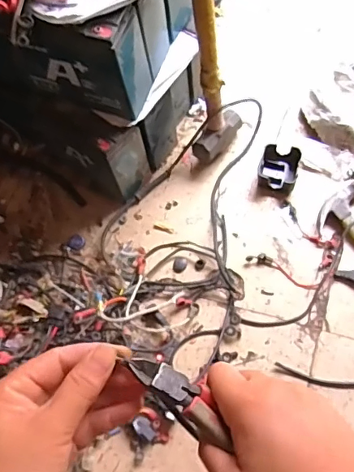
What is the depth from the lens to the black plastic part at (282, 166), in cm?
89.3
